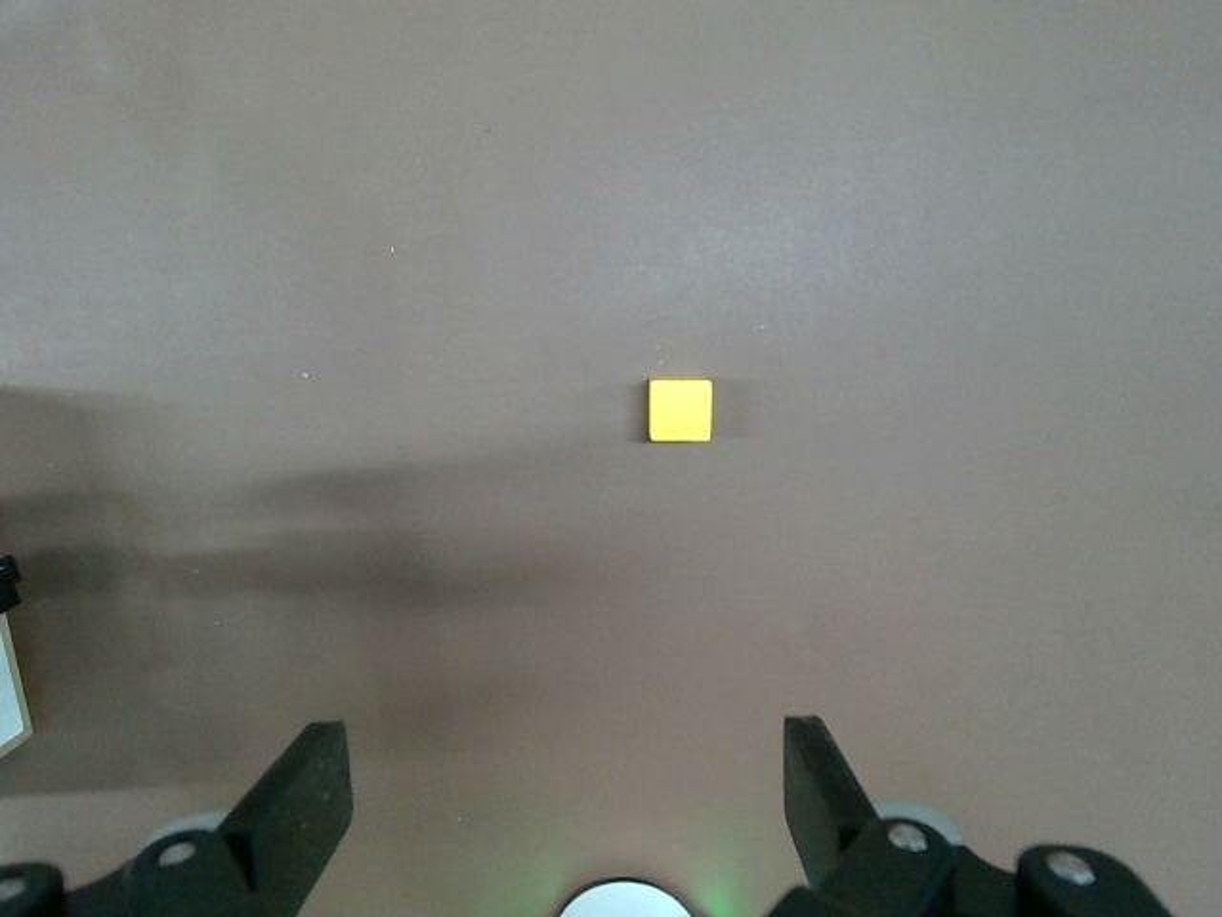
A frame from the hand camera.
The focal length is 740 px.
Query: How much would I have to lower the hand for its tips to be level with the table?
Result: approximately 508 mm
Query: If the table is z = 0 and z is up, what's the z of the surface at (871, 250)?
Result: approximately 0 mm
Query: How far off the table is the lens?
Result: approximately 659 mm
